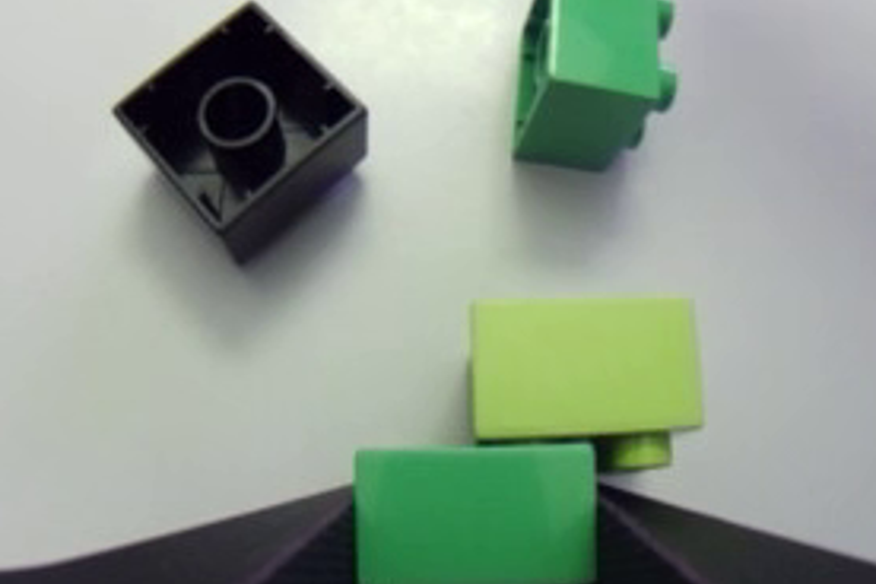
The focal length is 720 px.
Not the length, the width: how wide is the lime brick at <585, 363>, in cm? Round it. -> I'd estimate 2 cm.
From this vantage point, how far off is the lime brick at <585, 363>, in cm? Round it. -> Its depth is about 9 cm.
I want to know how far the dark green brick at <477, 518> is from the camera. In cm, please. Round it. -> It's about 9 cm away.
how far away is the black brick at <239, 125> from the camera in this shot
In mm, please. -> The depth is 119 mm.
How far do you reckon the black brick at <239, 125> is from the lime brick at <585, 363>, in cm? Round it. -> About 7 cm, straight-line.
